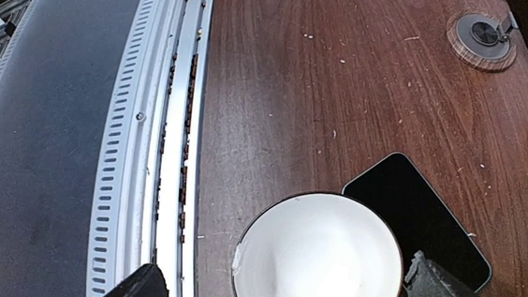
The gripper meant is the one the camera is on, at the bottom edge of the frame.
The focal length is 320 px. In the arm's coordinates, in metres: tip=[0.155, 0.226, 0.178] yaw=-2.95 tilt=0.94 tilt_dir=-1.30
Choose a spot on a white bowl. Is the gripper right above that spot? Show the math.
White bowl: at (318, 263)
Going straight down, the gripper lands at: (308, 282)
Offset right in the picture ~ 0.008 m
Offset up in the picture ~ 0.013 m
Picture right, in the arm's axes = (cos(yaw), sin(yaw)) = (cos(-2.95), sin(-2.95)) = (-0.982, -0.190)
Picture up, in the arm's axes = (-sin(yaw), cos(yaw)) = (0.190, -0.982)
Move = offset right * picture right + offset up * picture up = 0.008 * (-0.982, -0.190) + 0.013 * (0.190, -0.982) = (-0.005, -0.014) m
Goal = tip + move = (0.155, 0.226) + (-0.005, -0.014) = (0.150, 0.212) m
Length of the move = sqrt((-0.005)**2 + (-0.014)**2) = 0.015 m
Lined up (within 0.02 m)? 0.015 < 0.02, so yes
